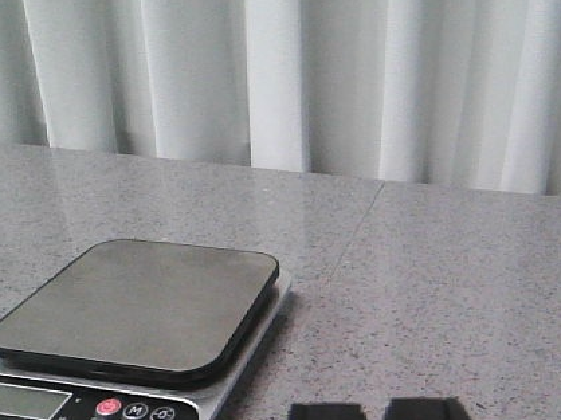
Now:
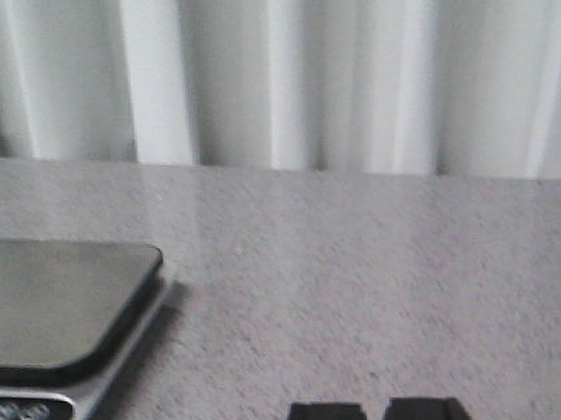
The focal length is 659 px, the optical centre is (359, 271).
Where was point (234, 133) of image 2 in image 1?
[344, 142]
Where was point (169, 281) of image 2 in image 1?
[283, 290]
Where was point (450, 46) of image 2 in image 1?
out of view
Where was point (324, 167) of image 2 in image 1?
[429, 181]
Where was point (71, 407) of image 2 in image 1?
[196, 411]
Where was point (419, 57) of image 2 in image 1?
[538, 74]
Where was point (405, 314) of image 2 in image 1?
[514, 343]
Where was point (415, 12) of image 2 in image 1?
[538, 30]
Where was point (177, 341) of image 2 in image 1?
[289, 352]
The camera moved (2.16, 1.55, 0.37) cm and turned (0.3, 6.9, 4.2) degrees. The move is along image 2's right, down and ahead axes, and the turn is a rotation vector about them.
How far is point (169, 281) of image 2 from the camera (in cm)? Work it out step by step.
In image 1: (283, 290)
Lens distortion: small
Without the rotation = (283, 290) rotated by (-0.3, -6.9, -4.2) degrees = (203, 302)
Disparity in x = 203 - 169 = 34 px
Pixels from centre = 203 - 359 = -156 px
Depth = (focal length * move right - pixels from centre * move ahead) / disparity = (659 * 2.16 - (-156) * 0.37) / 34 = (1423.44 - (-57.72)) / 34 = 1481.16 / 34 = 43.6 cm
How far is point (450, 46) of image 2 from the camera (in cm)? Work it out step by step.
In image 1: out of view, so can't triangulate
Depth by eye ≈ 66.6 cm
